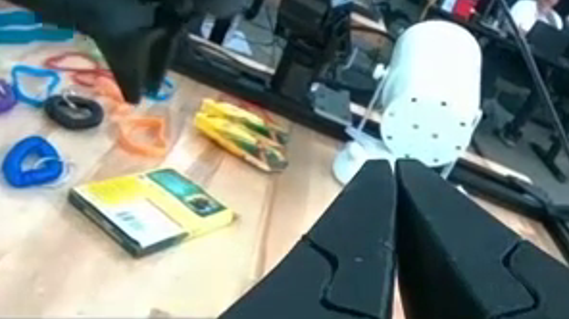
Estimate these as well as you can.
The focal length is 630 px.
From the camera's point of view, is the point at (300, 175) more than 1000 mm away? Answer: No.
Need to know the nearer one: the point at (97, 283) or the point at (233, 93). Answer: The point at (97, 283).
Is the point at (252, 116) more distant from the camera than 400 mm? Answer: Yes.
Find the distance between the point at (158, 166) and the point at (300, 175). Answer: 157 mm.
